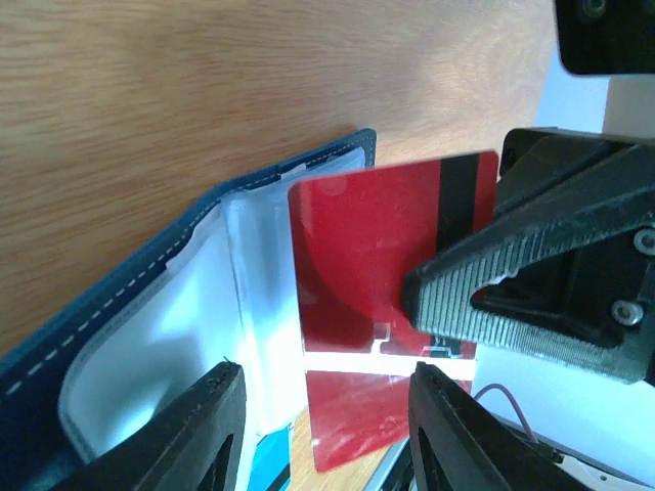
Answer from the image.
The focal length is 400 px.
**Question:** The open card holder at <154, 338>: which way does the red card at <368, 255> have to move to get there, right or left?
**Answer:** left

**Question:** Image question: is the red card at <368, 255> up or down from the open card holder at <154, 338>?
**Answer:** up

